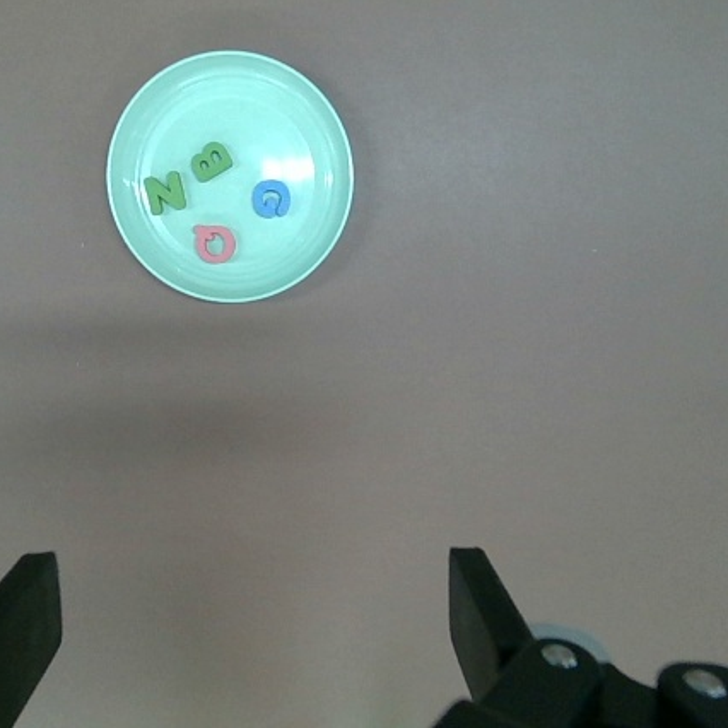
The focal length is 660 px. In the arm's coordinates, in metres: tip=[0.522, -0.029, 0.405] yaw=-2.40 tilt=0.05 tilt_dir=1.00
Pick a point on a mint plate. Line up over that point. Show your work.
Mint plate: pixel (234, 99)
Spot straight below the gripper: (305, 328)
Error right in the picture ~ -0.056 m
Error up in the picture ~ 0.189 m
Picture right, in the arm's axes = (cos(yaw), sin(yaw)) = (cos(-2.40), sin(-2.40)) = (-0.737, -0.675)
Picture up, in the arm's axes = (-sin(yaw), cos(yaw)) = (0.675, -0.737)
Move = error right * picture right + error up * picture up = -0.056 * (-0.737, -0.675) + 0.189 * (0.675, -0.737) = (0.169, -0.101) m
New position = tip + move = (0.522, -0.029) + (0.169, -0.101) = (0.691, -0.130) m
Distance to move = sqrt(0.169**2 + (-0.101)**2) = 0.197 m
Lined up before the move (within 0.02 m)? 0.197 >= 0.02, so no
